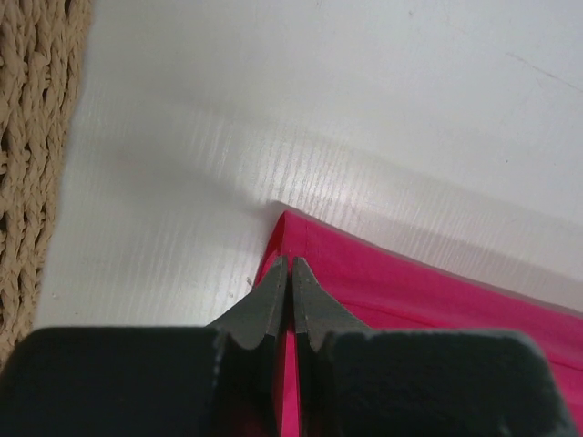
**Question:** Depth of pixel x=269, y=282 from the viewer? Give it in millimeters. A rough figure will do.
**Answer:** roughly 112 millimetres

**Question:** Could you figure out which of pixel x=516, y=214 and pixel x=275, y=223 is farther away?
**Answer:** pixel x=516, y=214

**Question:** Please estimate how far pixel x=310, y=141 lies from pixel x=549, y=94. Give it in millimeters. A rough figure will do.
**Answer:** roughly 157 millimetres

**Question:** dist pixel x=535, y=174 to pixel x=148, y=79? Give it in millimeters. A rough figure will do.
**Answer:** roughly 242 millimetres

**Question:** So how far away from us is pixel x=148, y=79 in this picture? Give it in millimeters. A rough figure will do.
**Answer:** roughly 171 millimetres

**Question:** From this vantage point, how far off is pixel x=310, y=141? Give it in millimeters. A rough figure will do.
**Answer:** roughly 196 millimetres

